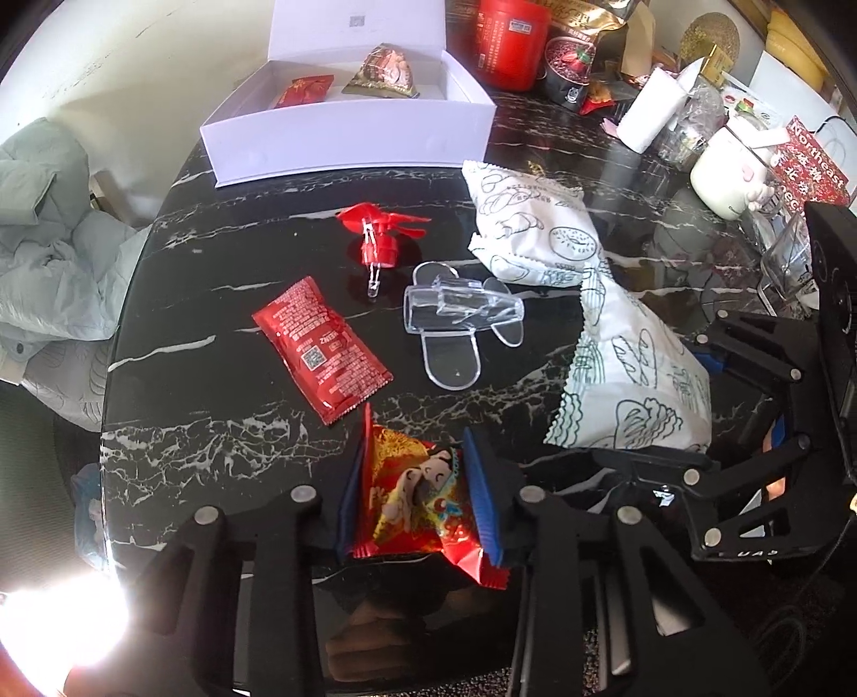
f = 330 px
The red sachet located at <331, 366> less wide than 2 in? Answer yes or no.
yes
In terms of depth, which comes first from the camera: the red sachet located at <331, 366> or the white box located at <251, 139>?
the red sachet
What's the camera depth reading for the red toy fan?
about 6.1 in
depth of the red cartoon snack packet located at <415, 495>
about 3.8 in
